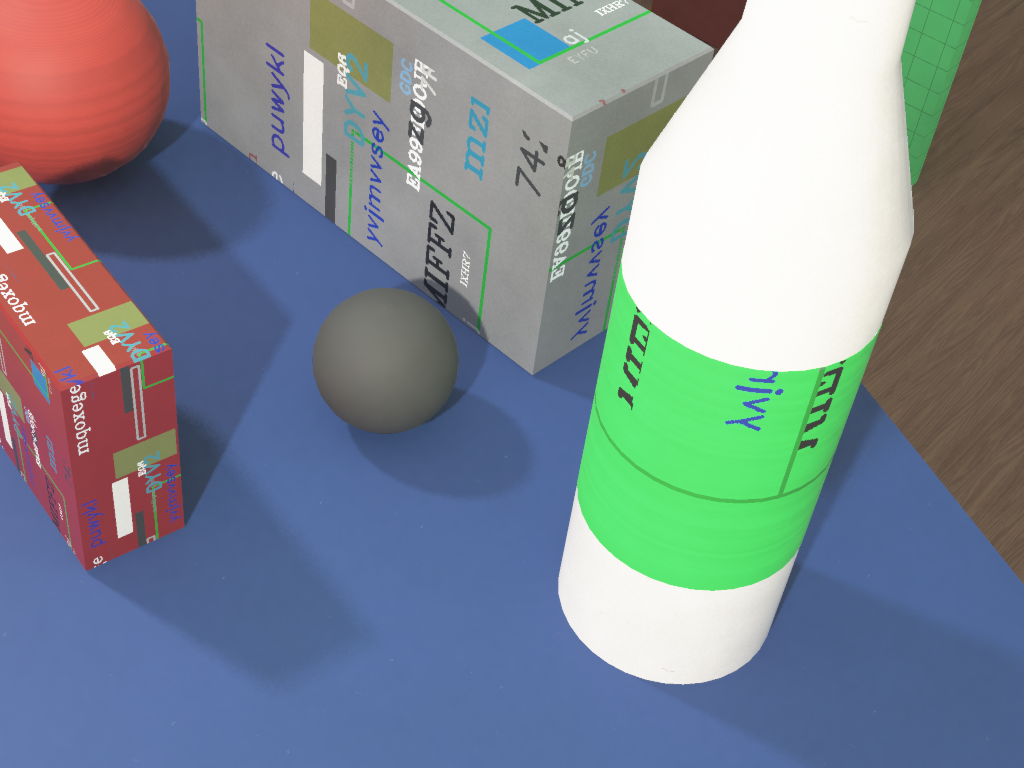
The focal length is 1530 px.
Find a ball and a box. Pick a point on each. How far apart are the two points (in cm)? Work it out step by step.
Ball: pixel (385, 360), depth ≈ 42.8 cm
Box: pixel (82, 385), depth ≈ 36.5 cm
Gap across the image ≈ 6.8 cm
Depth gap = 42.8 − 36.5 = 6.3 cm
Straight-line distance = √(gap across the image² + depth gap²) = √(6.8² + 6.3²) = 9.3 cm
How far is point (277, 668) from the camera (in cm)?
39.5
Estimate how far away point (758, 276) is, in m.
0.308
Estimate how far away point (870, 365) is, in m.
2.158
